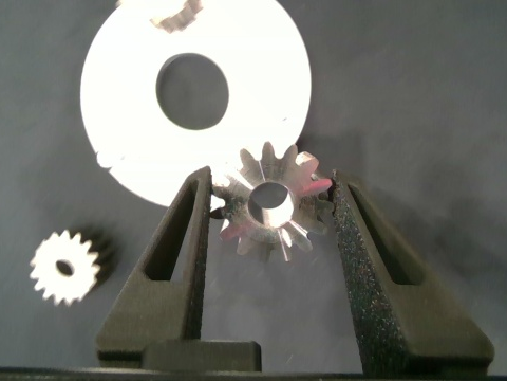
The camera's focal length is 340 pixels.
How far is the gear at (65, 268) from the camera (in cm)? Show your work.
Physical span ≈ 3.9 cm
Endpoints: (38, 248), (90, 287)
Span in pixels = √((90 - 38)² + (287 - 248)²) = 65 px
Distance from the camera = focal length × physical span / span in pixels = 340 × 3.9 / 65 = 20.4 cm
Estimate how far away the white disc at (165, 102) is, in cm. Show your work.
Physical span ≈ 13.6 cm
Endpoints: (81, 104), (309, 101)
Span in pixels = √((309 - 81)² + (104 - 101)²) = 228 px
Distance from the camera = focal length × physical span / span in pixels = 340 × 13.6 / 228 = 20.3 cm
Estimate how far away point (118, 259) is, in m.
0.225
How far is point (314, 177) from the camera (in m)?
0.116
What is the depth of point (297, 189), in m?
0.114
